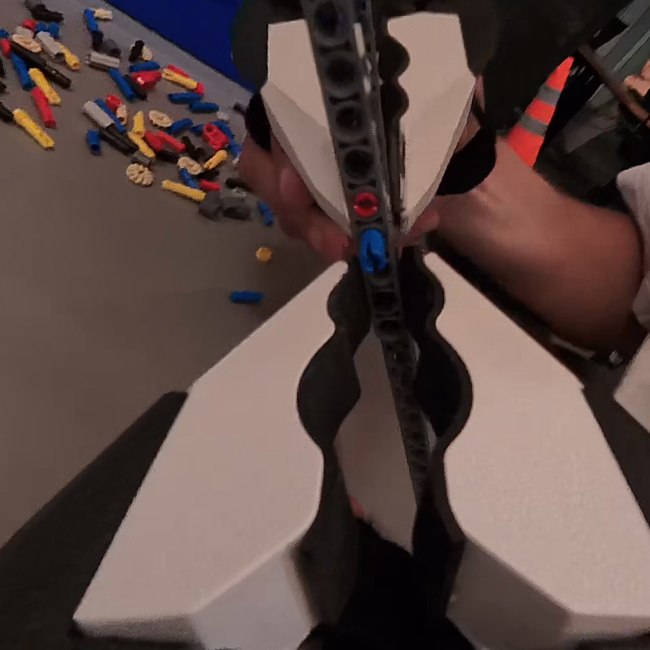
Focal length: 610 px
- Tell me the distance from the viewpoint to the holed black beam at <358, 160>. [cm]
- 11.4 centimeters
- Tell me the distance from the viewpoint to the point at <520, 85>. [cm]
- 114.9 centimeters
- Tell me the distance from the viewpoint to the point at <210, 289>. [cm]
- 29.0 centimeters
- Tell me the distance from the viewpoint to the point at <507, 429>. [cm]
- 8.6 centimeters
